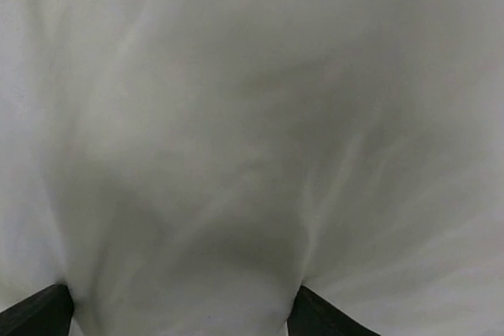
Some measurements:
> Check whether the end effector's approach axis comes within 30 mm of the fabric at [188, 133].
no
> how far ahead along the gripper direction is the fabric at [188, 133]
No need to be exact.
about 12 mm
